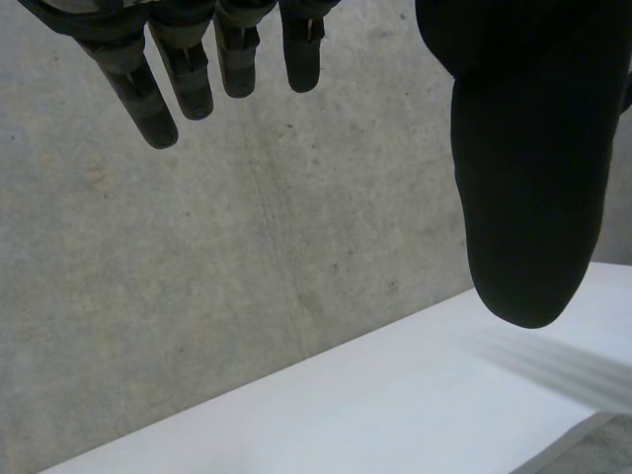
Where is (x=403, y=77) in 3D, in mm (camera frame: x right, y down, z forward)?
(174, -328, 777)

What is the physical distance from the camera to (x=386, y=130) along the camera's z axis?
2.522ft

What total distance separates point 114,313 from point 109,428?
0.184 m

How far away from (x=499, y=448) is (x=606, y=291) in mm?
448

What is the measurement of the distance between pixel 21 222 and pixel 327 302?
0.504 meters

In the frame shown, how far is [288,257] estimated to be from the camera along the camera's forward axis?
70.7cm

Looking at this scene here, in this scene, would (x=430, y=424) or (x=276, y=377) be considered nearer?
(x=430, y=424)

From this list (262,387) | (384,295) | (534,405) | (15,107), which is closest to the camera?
(534,405)

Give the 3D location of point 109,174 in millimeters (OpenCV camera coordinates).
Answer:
(-318, -101, 590)

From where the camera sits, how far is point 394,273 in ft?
2.603

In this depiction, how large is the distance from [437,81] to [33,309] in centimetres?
83.5

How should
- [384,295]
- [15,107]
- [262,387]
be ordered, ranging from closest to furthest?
[15,107] → [262,387] → [384,295]

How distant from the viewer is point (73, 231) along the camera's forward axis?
1.893 ft

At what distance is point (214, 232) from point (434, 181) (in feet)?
1.522

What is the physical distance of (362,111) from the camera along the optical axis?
747 mm

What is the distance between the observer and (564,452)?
36.5cm

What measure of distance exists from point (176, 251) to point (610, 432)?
597mm

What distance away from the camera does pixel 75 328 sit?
23.02 inches

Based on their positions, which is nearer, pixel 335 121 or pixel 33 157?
pixel 33 157

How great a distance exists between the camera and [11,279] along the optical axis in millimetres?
551

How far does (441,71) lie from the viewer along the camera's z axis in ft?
2.661

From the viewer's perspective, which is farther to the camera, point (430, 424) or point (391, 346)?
point (391, 346)

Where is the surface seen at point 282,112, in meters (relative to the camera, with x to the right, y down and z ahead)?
(-0.060, -0.228, 0.688)
